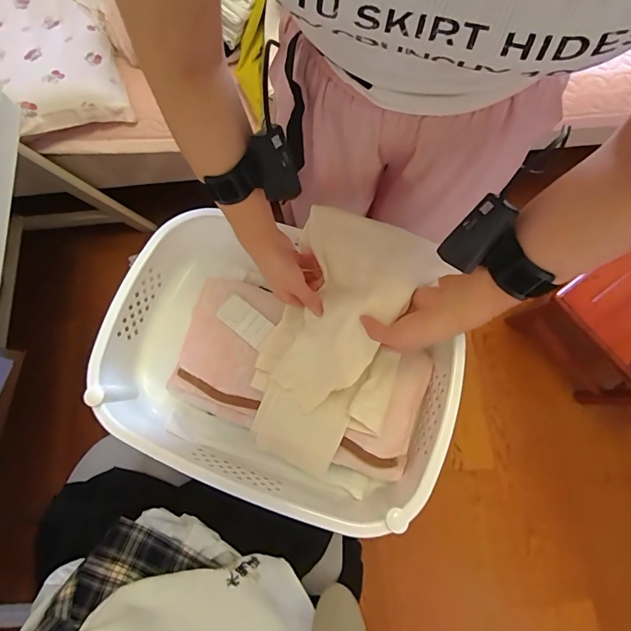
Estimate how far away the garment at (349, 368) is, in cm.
52.9
